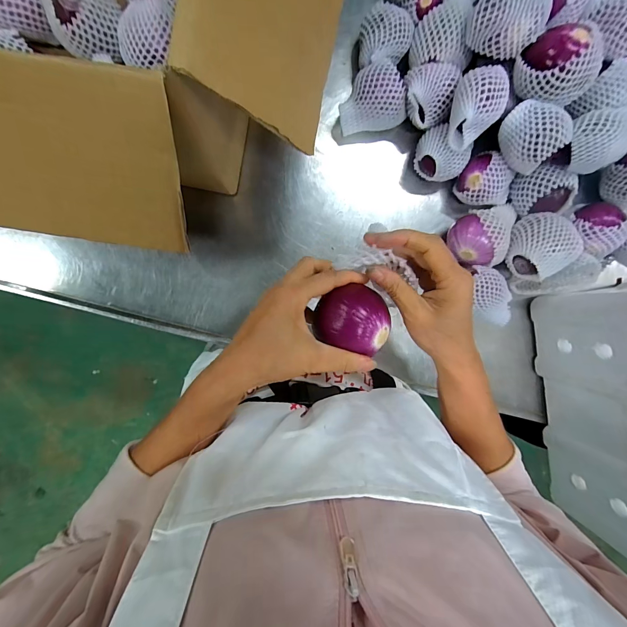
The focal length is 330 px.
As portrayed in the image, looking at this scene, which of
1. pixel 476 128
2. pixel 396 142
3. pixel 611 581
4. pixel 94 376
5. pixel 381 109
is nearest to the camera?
pixel 611 581

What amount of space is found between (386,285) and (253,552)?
0.670ft

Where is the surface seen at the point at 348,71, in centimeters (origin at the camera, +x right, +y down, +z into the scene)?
(5.3, -37.0, 49.8)

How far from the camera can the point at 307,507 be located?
195 mm

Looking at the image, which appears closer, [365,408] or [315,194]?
[365,408]

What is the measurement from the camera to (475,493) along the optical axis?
0.214 metres

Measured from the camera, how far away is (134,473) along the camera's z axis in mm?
261

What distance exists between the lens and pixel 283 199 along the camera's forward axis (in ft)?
1.657

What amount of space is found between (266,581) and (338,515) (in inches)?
2.09

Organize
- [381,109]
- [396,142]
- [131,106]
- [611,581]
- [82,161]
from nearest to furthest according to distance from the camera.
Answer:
[611,581]
[131,106]
[82,161]
[381,109]
[396,142]

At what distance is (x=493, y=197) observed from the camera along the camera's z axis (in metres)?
0.483

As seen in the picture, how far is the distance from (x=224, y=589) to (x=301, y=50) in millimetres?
406

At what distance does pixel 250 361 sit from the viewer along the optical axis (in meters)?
0.250

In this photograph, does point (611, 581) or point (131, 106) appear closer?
point (611, 581)

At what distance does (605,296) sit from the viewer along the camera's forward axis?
1.337 feet

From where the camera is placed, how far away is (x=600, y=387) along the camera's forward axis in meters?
0.426

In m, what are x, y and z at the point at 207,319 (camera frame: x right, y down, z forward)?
(-0.167, 0.010, 0.511)

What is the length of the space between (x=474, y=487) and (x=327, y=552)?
0.375 ft

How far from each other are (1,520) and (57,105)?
191.6cm

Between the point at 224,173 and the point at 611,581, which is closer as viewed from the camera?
the point at 611,581

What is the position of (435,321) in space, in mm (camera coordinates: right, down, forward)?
(101, 6, 269)

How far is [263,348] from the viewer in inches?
9.93

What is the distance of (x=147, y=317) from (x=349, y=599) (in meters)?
0.461
